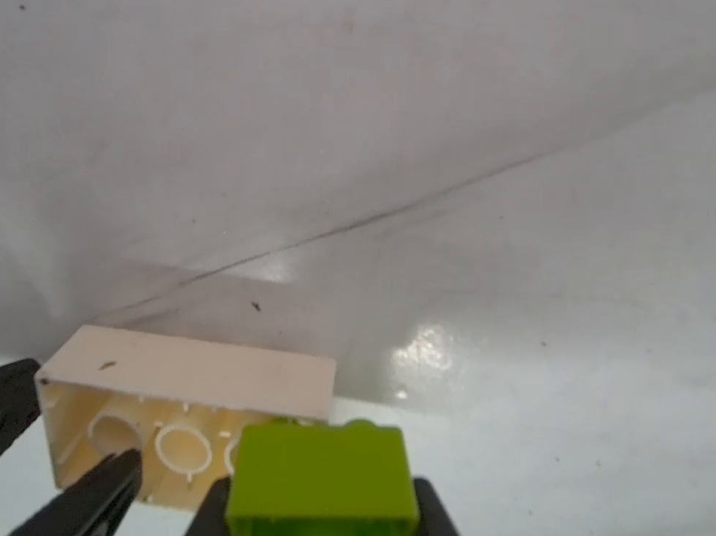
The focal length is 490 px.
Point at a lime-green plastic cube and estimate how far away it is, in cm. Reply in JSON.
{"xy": [321, 507], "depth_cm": 8.1}
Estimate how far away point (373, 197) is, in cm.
10.5
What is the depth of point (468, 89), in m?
0.095
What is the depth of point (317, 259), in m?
0.112
